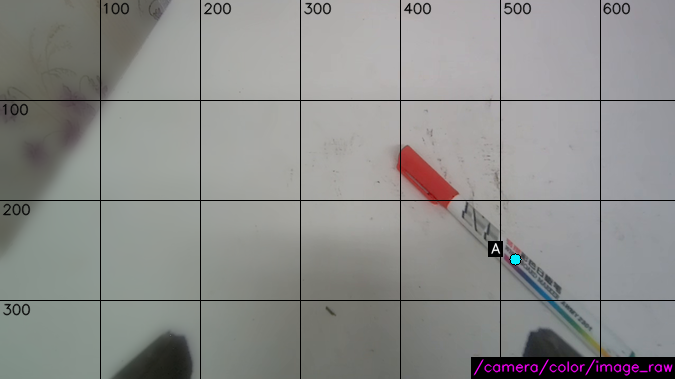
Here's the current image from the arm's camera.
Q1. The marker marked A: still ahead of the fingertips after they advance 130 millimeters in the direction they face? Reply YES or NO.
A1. NO

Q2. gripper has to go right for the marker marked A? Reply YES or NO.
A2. YES

